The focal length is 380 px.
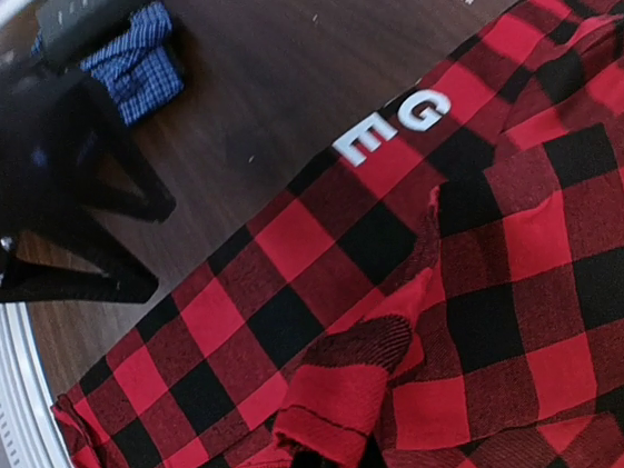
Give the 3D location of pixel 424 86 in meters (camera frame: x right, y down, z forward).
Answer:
(0.079, -0.104, 0.244)

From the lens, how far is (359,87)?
0.270 m

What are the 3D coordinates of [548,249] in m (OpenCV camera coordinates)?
(0.129, 0.009, 0.178)

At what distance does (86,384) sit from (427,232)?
283 millimetres

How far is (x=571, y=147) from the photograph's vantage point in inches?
7.35

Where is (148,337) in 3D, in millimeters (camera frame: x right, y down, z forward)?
(-121, 76, 254)

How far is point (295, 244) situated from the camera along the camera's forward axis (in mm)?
237

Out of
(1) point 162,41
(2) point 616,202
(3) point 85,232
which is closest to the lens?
(3) point 85,232

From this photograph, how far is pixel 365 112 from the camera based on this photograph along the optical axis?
26.2cm

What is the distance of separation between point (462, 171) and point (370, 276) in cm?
8.5

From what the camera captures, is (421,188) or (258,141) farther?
(258,141)

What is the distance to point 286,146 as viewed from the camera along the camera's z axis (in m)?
0.273

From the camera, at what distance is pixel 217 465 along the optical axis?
213 millimetres

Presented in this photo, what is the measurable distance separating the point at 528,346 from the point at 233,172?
0.232 m

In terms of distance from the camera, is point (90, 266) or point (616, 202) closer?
point (616, 202)

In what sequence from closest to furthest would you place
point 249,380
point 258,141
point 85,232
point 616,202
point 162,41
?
1. point 85,232
2. point 616,202
3. point 249,380
4. point 258,141
5. point 162,41

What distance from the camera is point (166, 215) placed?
7.34 inches

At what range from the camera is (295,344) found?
0.222 meters

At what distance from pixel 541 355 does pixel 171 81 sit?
354 mm

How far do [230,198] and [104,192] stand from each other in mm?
110

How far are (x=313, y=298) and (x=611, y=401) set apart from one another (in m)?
0.192

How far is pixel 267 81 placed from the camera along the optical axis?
298 mm
